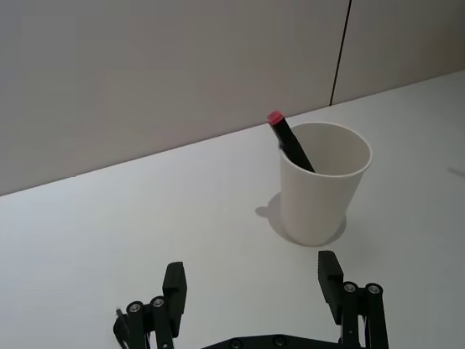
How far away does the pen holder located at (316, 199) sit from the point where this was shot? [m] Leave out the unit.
0.303

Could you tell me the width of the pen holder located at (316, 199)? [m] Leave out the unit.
0.074

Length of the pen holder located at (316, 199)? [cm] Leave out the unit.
12.9

